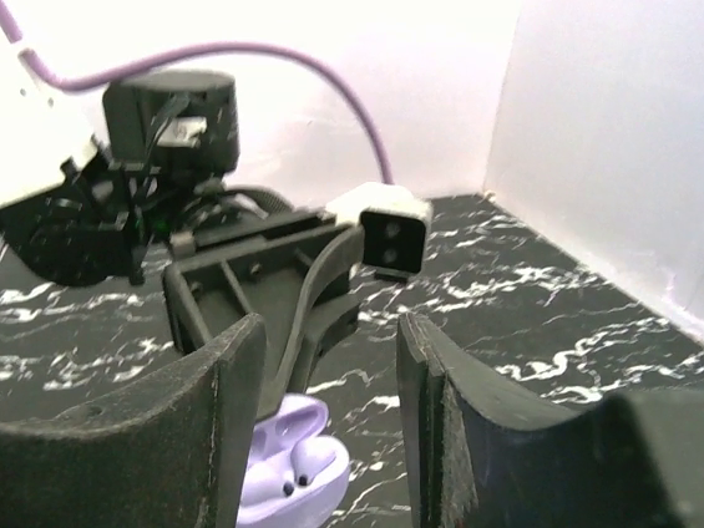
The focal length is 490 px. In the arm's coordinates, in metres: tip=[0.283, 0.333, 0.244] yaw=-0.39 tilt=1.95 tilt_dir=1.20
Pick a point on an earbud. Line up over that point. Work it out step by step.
Earbud: at (310, 455)
Going straight down, the gripper lands at: (320, 465)
Offset right in the picture ≈ -0.004 m
Offset up in the picture ≈ 0.003 m
Picture right, in the arm's axes = (cos(yaw), sin(yaw)) = (cos(-0.39), sin(-0.39)) = (0.925, -0.380)
Picture up, in the arm's axes = (-sin(yaw), cos(yaw)) = (0.380, 0.925)
Move = offset right * picture right + offset up * picture up = -0.004 * (0.925, -0.380) + 0.003 * (0.380, 0.925) = (-0.003, 0.004) m
New position = tip + move = (0.283, 0.333) + (-0.003, 0.004) = (0.280, 0.337) m
Distance to move = sqrt((-0.003)^2 + 0.004^2) = 0.005 m
Lined up to begin with (within 0.02 m)? 0.005 < 0.02, so yes
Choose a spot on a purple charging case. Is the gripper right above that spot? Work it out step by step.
Purple charging case: at (277, 523)
Going straight down, the gripper lands at: (320, 465)
Offset right in the picture ≈ -0.015 m
Offset up in the picture ≈ -0.015 m
Picture right, in the arm's axes = (cos(yaw), sin(yaw)) = (cos(-0.39), sin(-0.39)) = (0.925, -0.380)
Picture up, in the arm's axes = (-sin(yaw), cos(yaw)) = (0.380, 0.925)
Move = offset right * picture right + offset up * picture up = -0.015 * (0.925, -0.380) + (-0.015) * (0.380, 0.925) = (-0.020, -0.008) m
New position = tip + move = (0.283, 0.333) + (-0.020, -0.008) = (0.263, 0.325) m
Distance to move = sqrt((-0.020)^2 + (-0.008)^2) = 0.022 m
Lined up (within 0.02 m)? 0.022 >= 0.02, so no
